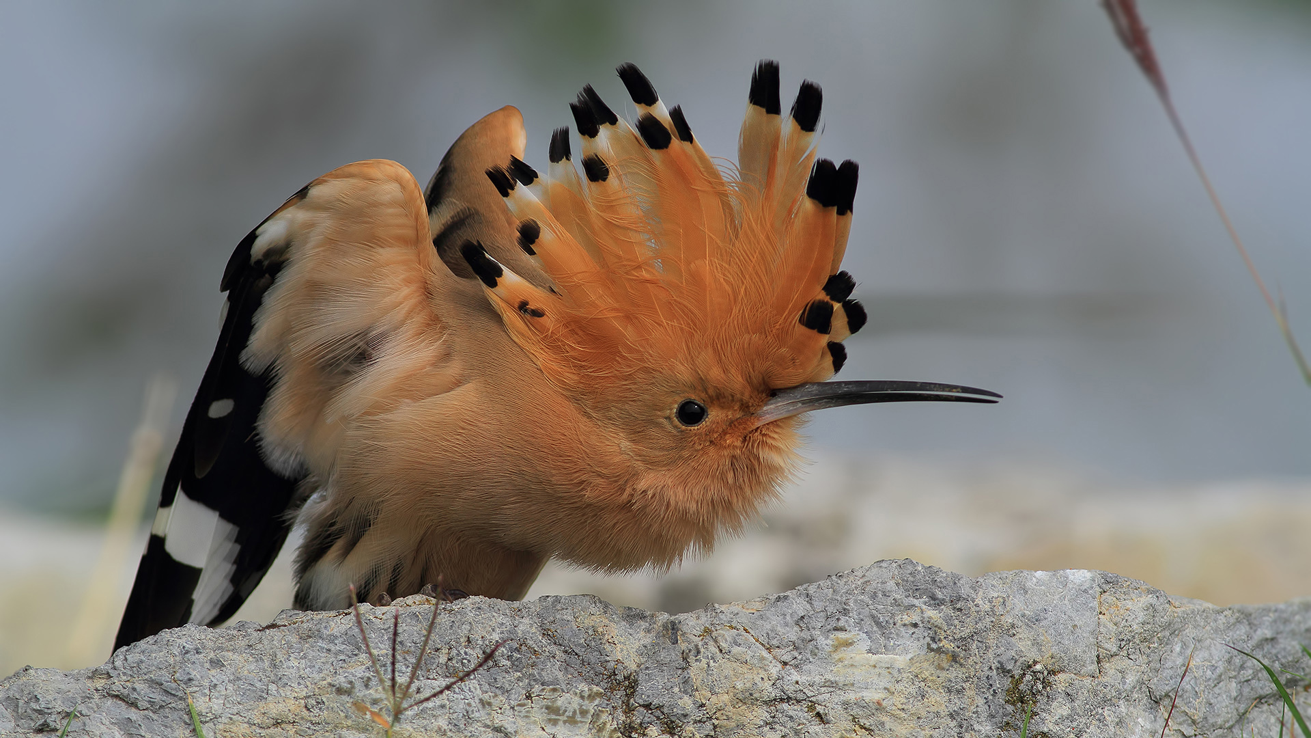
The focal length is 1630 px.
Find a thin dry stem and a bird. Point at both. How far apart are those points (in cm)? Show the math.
Thin dry stem: at (460, 676), depth ≈ 32.7 cm
Bird: at (515, 363), depth ≈ 37.0 cm
Difference across the image ≈ 6.3 cm
Depth difference = 37.0 - 32.7 = 4.3 cm
Straight-line distance = sqrt(difference across the image^2 + depth difference^2) = sqrt(6.3^2 + 4.3^2) = 7.6 cm
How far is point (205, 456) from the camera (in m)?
0.41
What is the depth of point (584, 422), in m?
0.37
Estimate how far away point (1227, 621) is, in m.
0.35
